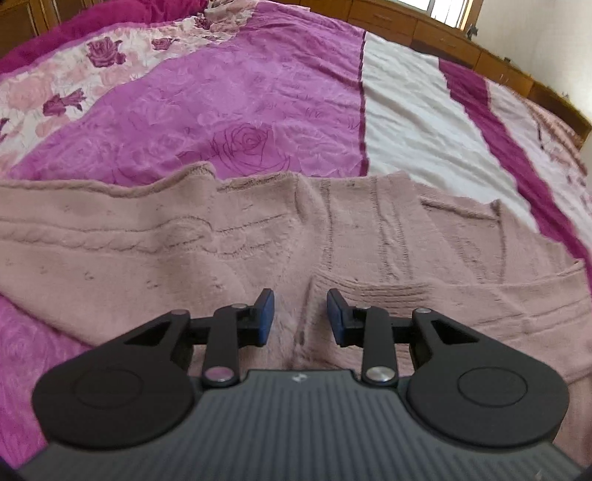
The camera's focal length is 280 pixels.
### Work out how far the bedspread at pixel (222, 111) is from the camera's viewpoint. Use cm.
33.0

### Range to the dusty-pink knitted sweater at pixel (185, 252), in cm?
16.6

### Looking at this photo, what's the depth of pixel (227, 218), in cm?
21.5

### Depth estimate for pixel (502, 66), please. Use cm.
159.1

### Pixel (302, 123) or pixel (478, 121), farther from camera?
pixel (478, 121)

